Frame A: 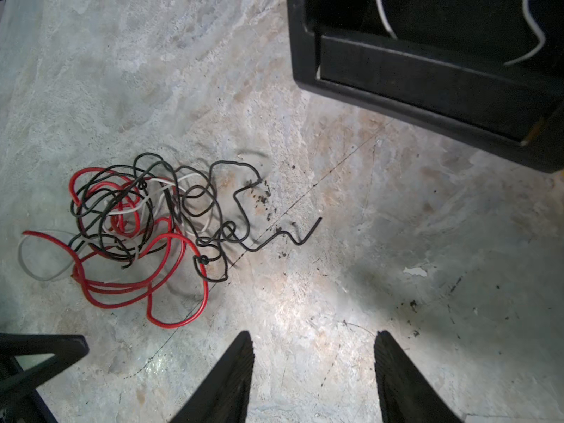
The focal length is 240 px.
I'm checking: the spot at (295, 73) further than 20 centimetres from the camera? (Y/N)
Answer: N
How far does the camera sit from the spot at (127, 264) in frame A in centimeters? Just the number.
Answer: 23.0
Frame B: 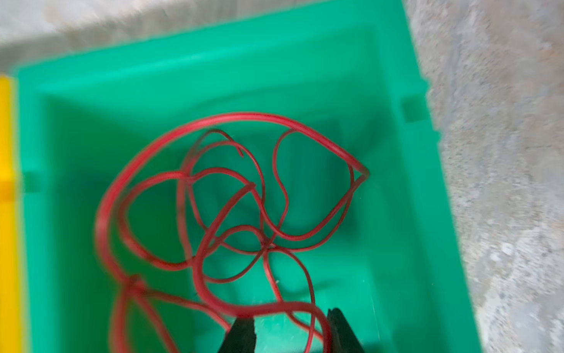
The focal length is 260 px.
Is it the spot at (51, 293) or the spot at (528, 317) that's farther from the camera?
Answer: spot at (528, 317)
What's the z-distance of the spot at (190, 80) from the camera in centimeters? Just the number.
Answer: 8.5
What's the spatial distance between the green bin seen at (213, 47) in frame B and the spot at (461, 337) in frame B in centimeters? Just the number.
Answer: 9.8
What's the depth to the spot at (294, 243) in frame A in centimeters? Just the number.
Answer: 15.4
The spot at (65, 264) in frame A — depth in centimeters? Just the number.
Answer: 27.4
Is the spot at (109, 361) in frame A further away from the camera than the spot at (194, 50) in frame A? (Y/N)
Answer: Y
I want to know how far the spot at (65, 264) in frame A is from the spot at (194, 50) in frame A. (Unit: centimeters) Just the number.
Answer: 23.9
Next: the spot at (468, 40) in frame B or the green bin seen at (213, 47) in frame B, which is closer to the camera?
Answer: green bin seen at (213, 47) in frame B
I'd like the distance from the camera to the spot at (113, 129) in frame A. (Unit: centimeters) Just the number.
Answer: 24.7
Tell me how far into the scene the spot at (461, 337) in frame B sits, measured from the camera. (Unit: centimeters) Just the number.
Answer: 6.3
